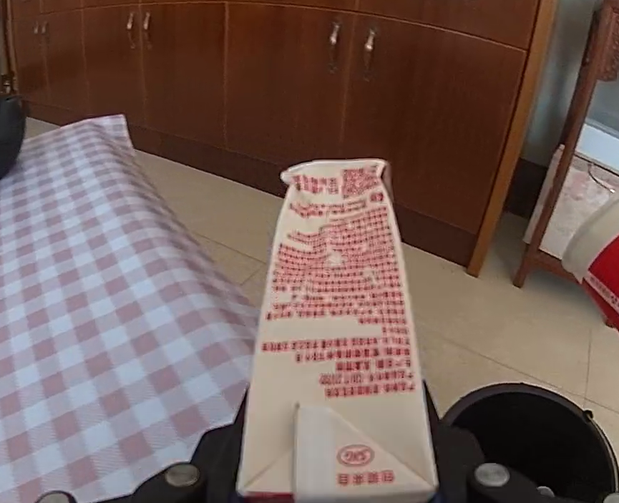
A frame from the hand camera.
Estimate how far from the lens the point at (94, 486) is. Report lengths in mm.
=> 157 mm.
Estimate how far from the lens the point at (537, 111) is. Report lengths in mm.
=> 1133 mm.
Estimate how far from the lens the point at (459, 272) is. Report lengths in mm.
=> 1049 mm.
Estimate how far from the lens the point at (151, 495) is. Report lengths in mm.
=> 64 mm.
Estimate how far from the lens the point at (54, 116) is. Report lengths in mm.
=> 1752 mm.
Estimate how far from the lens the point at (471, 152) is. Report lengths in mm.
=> 902 mm.
